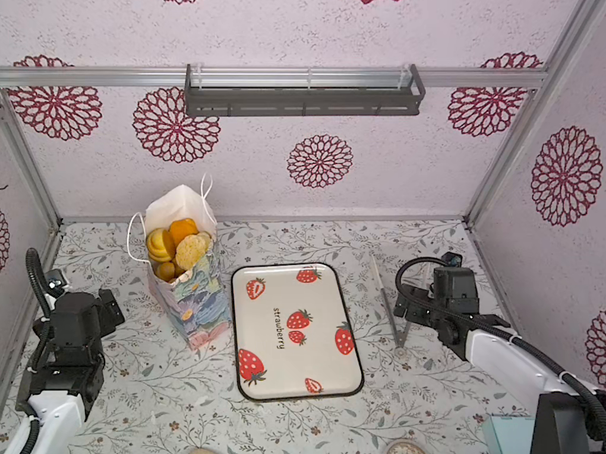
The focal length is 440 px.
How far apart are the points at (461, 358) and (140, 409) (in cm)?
60.9
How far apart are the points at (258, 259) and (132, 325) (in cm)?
35.9
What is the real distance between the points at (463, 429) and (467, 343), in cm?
33.0
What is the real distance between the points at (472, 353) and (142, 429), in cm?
61.4
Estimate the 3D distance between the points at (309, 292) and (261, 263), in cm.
15.1
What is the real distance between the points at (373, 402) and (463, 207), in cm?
67.3
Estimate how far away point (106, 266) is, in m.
1.144
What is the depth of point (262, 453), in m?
0.845
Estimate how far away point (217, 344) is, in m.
0.995
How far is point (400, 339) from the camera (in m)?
0.981
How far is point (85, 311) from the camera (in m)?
0.634
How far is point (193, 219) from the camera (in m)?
0.988
